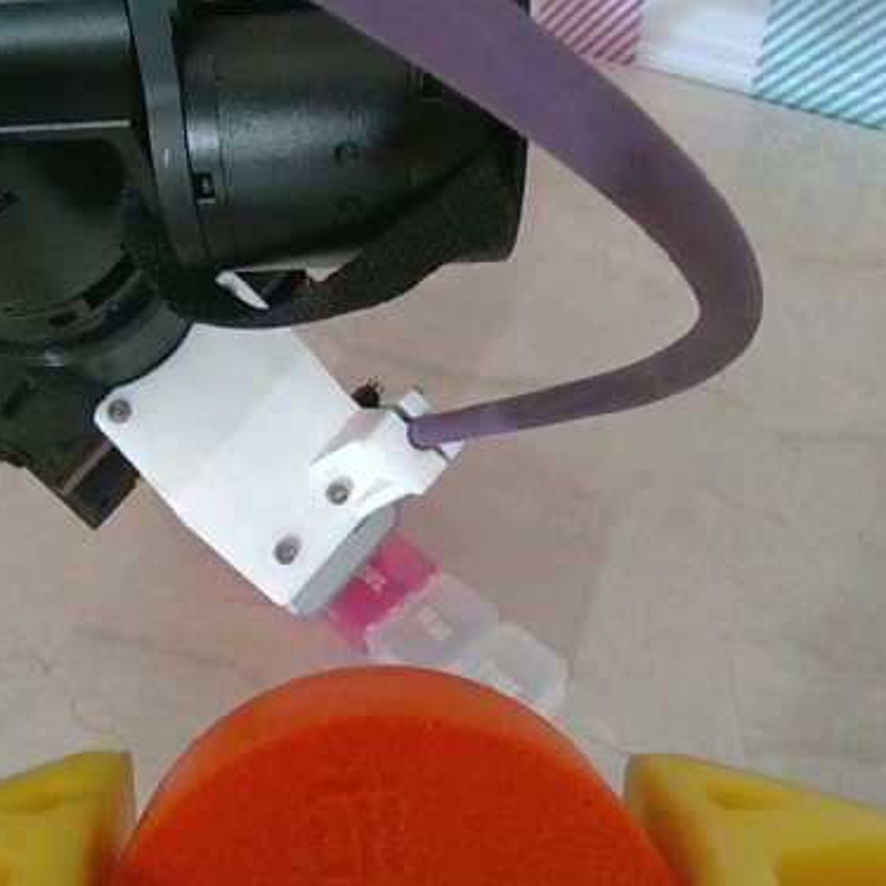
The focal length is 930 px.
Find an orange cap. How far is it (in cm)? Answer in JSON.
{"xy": [383, 842], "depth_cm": 6.9}
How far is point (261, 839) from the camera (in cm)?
7.0
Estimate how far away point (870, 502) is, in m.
0.349
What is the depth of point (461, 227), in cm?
14.2
